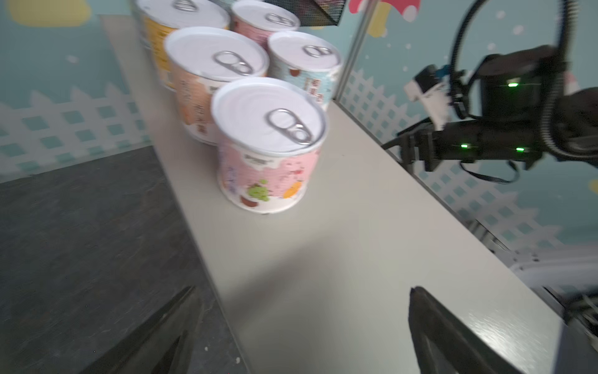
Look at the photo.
(1) the depth at the white-lidded can seen at (271, 121), in cm?
Solution: about 13.0 centimeters
(2) What two moves in the plane normal to the approach direction would put the TCP in line with the white-lidded can seen at (271, 121), in cm?
Solution: left by 1.8 centimeters; up by 6.0 centimeters
(3) How far forward of the tool tip is the blue can seen at (306, 61), along the tool axis, in cm?
Solution: about 15.9 centimeters
(4) Move the jaws to point at the pink can seen at (260, 18): how far each way, in cm?
Solution: left by 4.3 centimeters; up by 13.3 centimeters
(5) From the tips of the fingers, how far forward along the approach axis is the pink can seen at (260, 18), in cm?
Solution: about 21.6 centimeters
(6) How should I move — left/right, up/down — so the gripper aims at the blue can seen at (306, 61), in cm?
Solution: right by 0.6 centimeters; up by 9.3 centimeters
